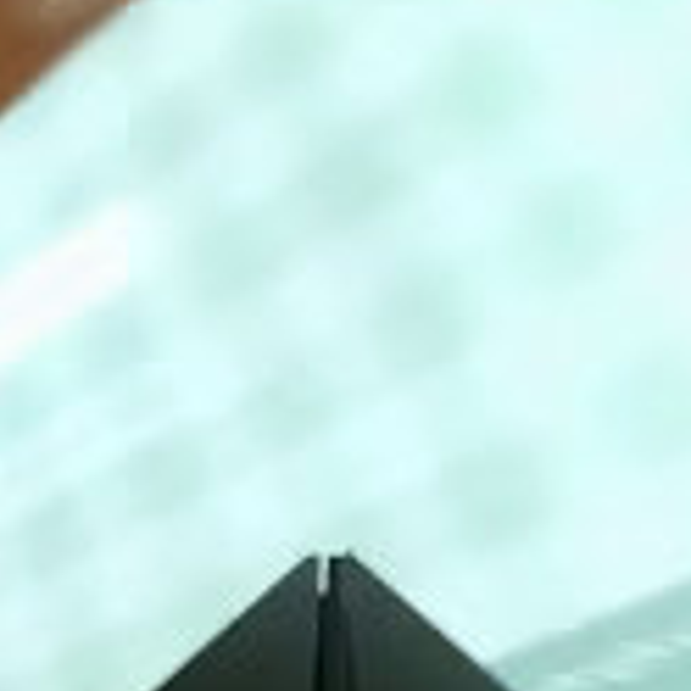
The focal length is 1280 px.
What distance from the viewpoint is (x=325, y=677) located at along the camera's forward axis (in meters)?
0.17

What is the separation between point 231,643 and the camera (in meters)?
0.16

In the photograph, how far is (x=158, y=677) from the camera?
58.2 centimetres

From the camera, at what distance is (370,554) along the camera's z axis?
0.54 meters

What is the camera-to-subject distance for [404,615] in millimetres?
168

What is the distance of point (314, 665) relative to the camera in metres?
0.16

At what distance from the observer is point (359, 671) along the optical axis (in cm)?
15.1

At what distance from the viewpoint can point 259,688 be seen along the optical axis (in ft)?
0.47

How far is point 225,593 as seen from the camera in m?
0.57
